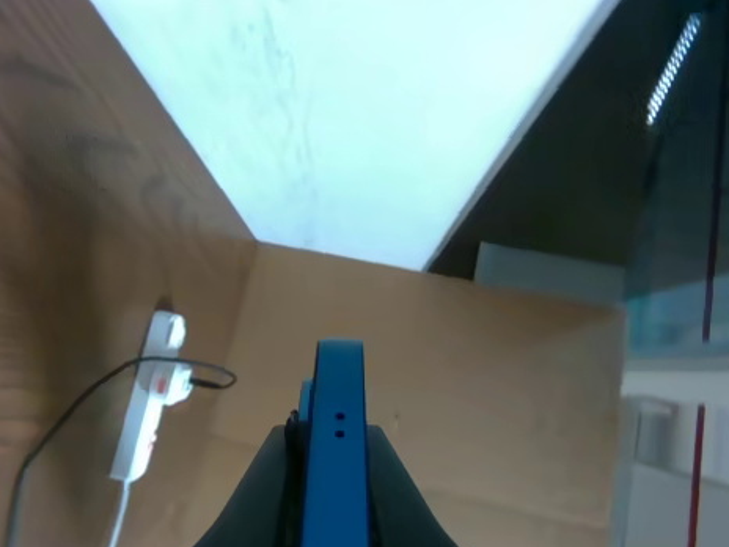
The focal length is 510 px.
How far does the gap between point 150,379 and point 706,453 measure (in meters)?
3.042

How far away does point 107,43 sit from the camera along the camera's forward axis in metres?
0.414

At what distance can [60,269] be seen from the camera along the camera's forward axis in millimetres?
411

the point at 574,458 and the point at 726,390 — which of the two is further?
the point at 726,390

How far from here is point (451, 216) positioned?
69.8 centimetres

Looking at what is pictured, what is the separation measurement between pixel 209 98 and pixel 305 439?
48.4 centimetres

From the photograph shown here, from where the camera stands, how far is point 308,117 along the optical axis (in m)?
0.495

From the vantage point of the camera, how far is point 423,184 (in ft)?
1.997

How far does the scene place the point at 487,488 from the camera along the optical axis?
964mm

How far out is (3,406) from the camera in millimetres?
372

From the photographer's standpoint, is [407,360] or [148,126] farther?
[407,360]

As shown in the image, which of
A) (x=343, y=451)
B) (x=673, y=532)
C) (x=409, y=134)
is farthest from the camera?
(x=673, y=532)

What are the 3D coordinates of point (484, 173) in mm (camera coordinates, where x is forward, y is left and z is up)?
(558, -128, 107)

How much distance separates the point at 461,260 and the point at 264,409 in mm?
495

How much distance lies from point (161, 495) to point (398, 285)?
0.575 meters

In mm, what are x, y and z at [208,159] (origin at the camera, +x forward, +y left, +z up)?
(668, 209, 152)

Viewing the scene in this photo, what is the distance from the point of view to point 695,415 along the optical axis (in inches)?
112.17

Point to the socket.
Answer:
(145, 415)
